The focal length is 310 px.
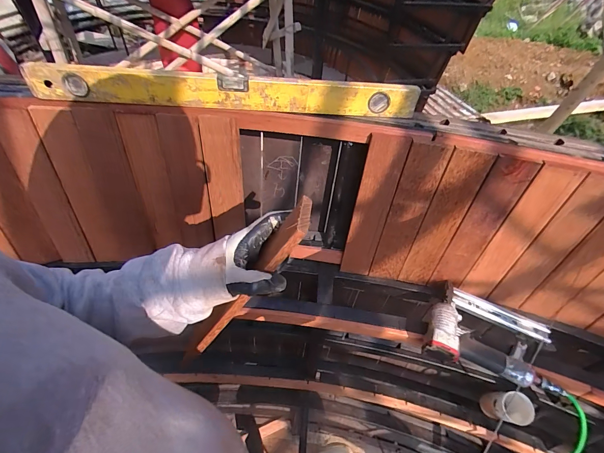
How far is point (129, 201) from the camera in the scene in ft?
2.01

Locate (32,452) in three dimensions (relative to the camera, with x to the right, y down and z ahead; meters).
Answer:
(-0.141, 0.119, 0.164)

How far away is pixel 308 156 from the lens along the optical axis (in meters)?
0.63

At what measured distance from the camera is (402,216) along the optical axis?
2.001ft

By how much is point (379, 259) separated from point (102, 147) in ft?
1.91

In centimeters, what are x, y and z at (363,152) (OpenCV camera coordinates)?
(11.0, -13.3, 56.0)

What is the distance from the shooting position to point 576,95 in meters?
1.58

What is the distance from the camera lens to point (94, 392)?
0.700 ft

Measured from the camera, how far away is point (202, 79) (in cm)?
48.6

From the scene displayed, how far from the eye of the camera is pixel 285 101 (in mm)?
517

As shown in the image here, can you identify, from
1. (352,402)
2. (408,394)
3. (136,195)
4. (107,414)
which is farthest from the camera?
(352,402)

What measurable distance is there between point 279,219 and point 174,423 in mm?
227

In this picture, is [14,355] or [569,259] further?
[569,259]

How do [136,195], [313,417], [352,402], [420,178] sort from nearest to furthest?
[420,178] < [136,195] < [352,402] < [313,417]

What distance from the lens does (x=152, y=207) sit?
62.4 centimetres

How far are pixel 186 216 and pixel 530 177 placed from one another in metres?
0.62

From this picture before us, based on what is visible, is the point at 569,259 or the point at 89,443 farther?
the point at 569,259

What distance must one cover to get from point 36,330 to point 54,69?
0.45m

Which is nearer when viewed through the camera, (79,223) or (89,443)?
(89,443)

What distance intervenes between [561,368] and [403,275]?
1.124 ft

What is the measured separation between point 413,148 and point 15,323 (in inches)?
20.66

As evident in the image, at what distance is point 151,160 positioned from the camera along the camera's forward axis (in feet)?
1.87

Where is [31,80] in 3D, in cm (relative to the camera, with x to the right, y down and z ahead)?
(-41.5, -22.4, 48.0)
